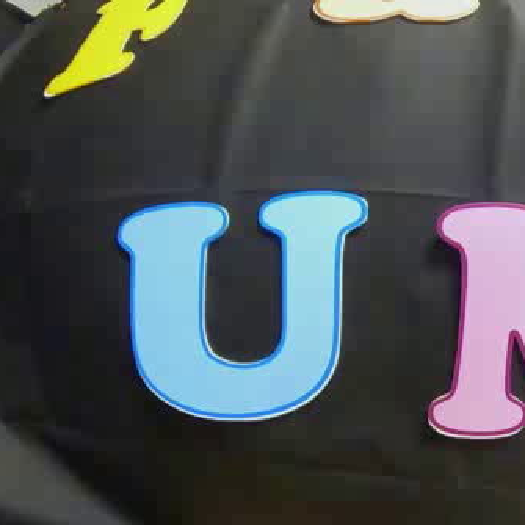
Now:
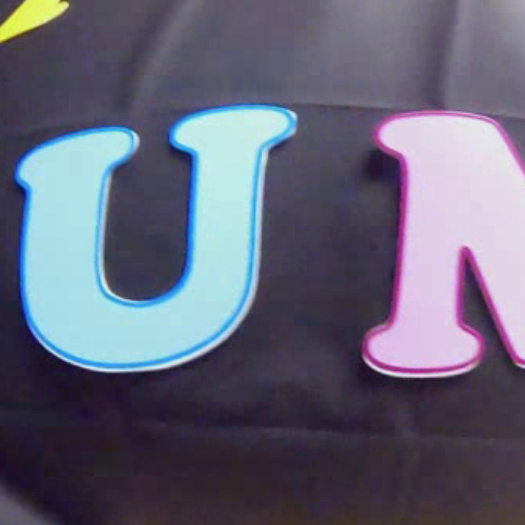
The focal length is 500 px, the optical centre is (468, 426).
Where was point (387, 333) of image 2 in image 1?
[448, 402]
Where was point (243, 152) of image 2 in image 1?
[324, 237]
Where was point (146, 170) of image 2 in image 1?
[239, 246]
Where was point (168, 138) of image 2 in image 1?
[257, 219]
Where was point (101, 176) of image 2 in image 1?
[199, 249]
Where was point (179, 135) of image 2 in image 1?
[267, 216]
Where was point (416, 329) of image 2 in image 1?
[471, 400]
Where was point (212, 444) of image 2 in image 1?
[297, 480]
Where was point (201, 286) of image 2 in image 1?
[293, 354]
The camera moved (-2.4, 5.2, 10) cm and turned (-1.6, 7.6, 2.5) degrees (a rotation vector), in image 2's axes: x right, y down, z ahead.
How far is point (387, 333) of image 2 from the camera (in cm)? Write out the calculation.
Same point in image 1: (448, 402)
Lens distortion: too large to triangulate
Depth ≈ 47.0 cm
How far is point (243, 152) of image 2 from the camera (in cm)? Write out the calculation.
Same point in image 1: (324, 237)
Lens distortion: too large to triangulate
Depth ≈ 38.2 cm
